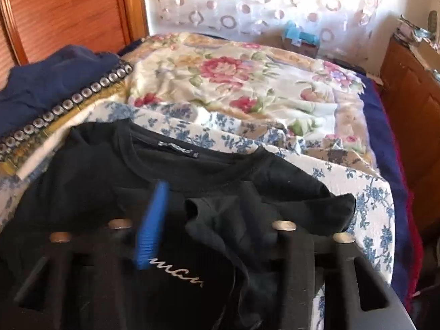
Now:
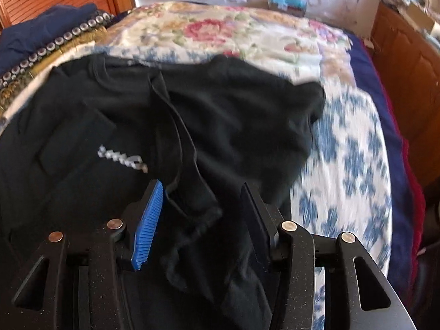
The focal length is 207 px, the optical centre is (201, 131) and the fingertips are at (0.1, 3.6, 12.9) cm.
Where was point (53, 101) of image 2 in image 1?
[77, 181]
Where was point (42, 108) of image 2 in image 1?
[65, 186]
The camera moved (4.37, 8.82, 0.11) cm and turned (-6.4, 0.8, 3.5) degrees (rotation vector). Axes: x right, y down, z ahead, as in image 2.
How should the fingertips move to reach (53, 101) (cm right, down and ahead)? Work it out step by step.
Match in image 1: (77, 181)
Lens distortion: too large to triangulate
Estimated depth ≈ 22.6 cm
Right of the camera ≈ -20.0 cm
Down from the camera ≈ -4.1 cm
Offset = (right, down, depth) − fingertips = (-20.0, -4.1, 22.6) − (0.1, 3.6, 12.9) = (-20.1, -7.7, 9.7) cm
Would closing now pinch that exact spot? no
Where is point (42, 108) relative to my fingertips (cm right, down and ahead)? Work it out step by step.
Match in image 1: (65, 186)
Lens distortion: too large to triangulate
Estimated depth ≈ 22.0 cm
Right of the camera ≈ -21.6 cm
Down from the camera ≈ -3.2 cm
Offset = (right, down, depth) − fingertips = (-21.6, -3.2, 22.0) − (0.1, 3.6, 12.9) = (-21.7, -6.8, 9.1) cm
Would closing now pinch that exact spot? no
